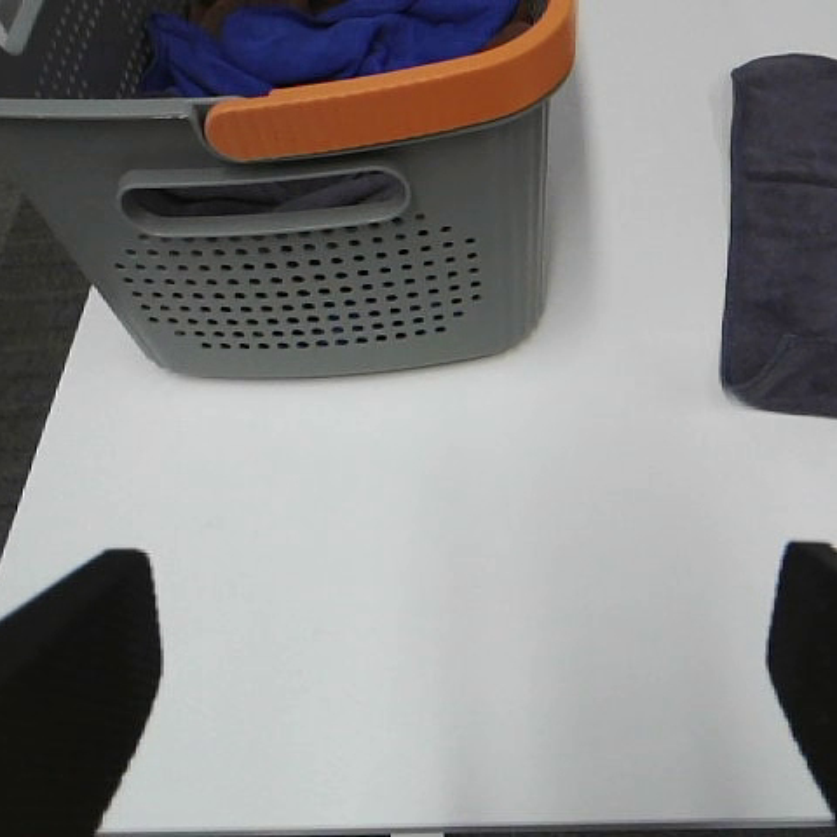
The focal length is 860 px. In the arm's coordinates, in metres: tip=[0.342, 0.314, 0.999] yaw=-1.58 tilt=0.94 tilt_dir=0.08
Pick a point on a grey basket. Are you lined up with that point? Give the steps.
Grey basket: at (426, 274)
Going straight down, the gripper lands at: (522, 823)
Gap right in the picture ~ -0.036 m
Gap up in the picture ~ 0.222 m
Picture right, in the arm's axes = (cos(yaw), sin(yaw)) = (cos(-1.58), sin(-1.58)) = (-0.009, -1.000)
Picture up, in the arm's axes = (-sin(yaw), cos(yaw)) = (1.000, -0.009)
Move = gap right * picture right + gap up * picture up = -0.036 * (-0.009, -1.000) + 0.222 * (1.000, -0.009) = (0.222, 0.034) m
Target = tip + move = (0.342, 0.314) + (0.222, 0.034) = (0.564, 0.348) m
Length of the move = sqrt(0.222**2 + 0.034**2) = 0.225 m
Lined up (within 0.02 m)? 0.225 >= 0.02, so no
